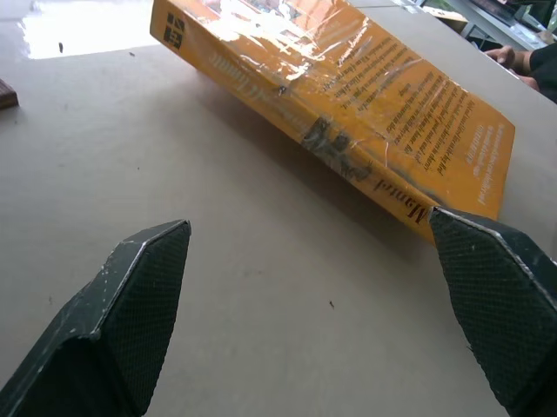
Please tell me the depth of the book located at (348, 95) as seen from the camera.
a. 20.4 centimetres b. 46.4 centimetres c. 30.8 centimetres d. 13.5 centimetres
a.

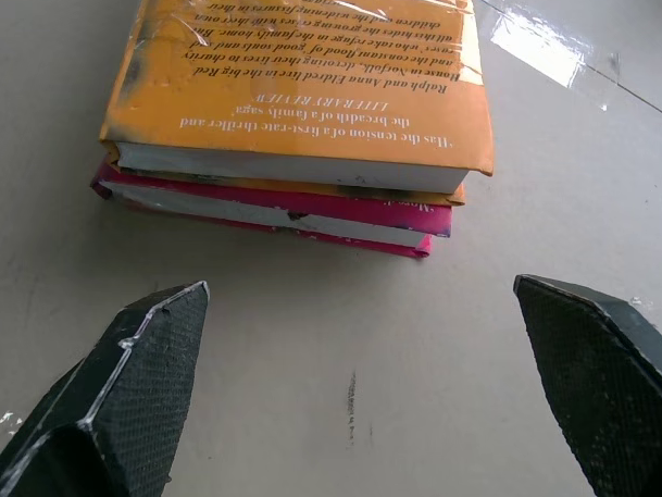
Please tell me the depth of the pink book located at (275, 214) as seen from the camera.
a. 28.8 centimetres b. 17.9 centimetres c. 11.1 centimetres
b.

